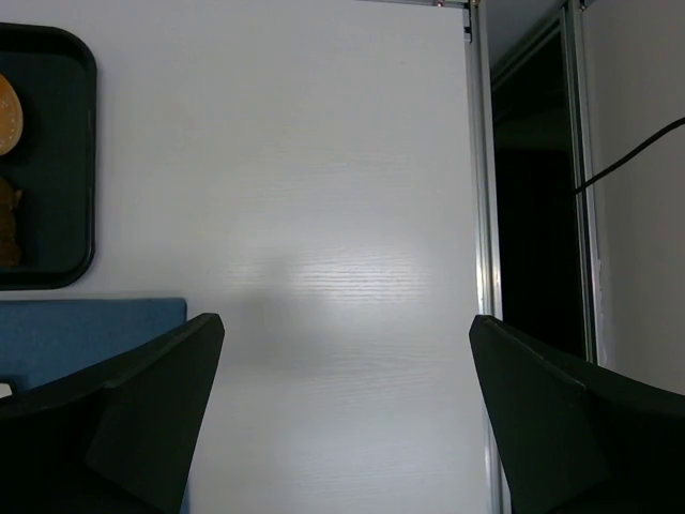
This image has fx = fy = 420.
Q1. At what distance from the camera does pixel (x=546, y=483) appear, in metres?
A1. Somewhere near 0.090 m.

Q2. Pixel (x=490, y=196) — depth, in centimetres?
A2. Maybe 48.1 cm.

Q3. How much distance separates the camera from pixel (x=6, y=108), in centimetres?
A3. 37.8 cm, roughly.

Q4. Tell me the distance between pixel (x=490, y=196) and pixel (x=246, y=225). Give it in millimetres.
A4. Roughly 274 mm in a straight line.

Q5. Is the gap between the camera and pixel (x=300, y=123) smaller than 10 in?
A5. no

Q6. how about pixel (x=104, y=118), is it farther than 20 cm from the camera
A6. yes

